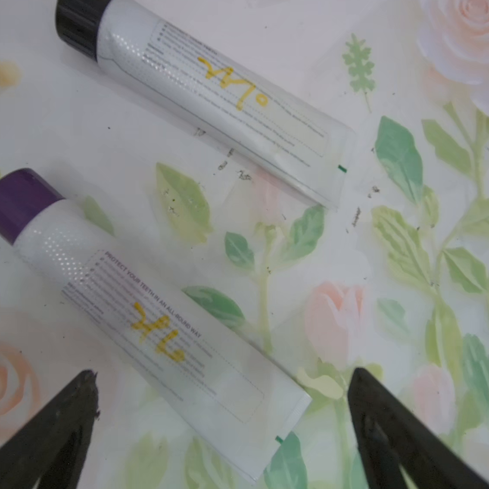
Question: pointing at the black-capped tube near (215, 94): required horizontal and vertical move
Report lengths in meters. Roughly is fine.
Answer: 0.01 m to the left, 0.08 m up.

Question: how far ahead of the gripper tips is the black-capped tube near (215, 94) along its axis
Report lengths in meters. Roughly is fine.
Answer: 0.09 m.

Question: Does the end effector need a leftward or rightward shift to align with the purple-capped toothpaste tube near (143, 314)?
Answer: Left.

Question: Give me the depth of the purple-capped toothpaste tube near (143, 314). Report lengths in meters. Roughly is fine.
Answer: 0.12 m.

